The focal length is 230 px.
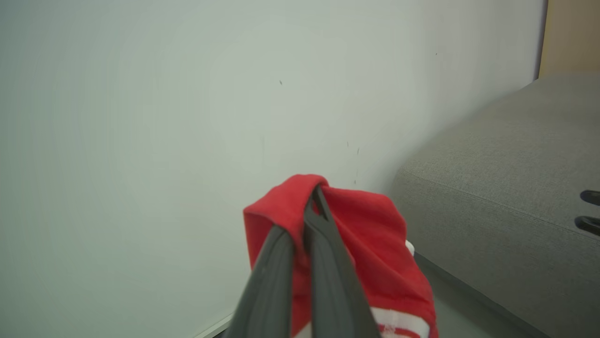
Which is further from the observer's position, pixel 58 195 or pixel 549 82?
pixel 549 82

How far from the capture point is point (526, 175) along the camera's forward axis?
421 mm

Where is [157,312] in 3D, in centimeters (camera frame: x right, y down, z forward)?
(-34.3, 31.7, 51.6)

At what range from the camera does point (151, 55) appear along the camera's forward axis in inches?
15.00

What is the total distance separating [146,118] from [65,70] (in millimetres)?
130

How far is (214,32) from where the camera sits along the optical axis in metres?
0.417

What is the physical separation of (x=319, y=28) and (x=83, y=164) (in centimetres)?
55.0

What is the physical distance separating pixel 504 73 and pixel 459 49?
0.406 metres

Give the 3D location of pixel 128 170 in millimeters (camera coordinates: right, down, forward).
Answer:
(-327, -15, 414)

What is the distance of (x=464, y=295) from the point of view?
0.586 metres

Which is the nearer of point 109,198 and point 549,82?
point 109,198

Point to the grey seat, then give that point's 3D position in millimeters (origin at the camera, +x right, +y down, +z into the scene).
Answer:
(506,188), at (392, 18, 421)

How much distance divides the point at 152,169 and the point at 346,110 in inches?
19.16

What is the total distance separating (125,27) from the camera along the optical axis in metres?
0.352

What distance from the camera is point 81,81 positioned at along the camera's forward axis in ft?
1.132

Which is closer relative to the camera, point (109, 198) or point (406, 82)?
point (109, 198)

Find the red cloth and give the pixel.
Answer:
[370, 226]

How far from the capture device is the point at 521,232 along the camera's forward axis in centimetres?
38.3

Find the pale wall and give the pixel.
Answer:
[140,140]

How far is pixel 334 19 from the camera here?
52.5 centimetres
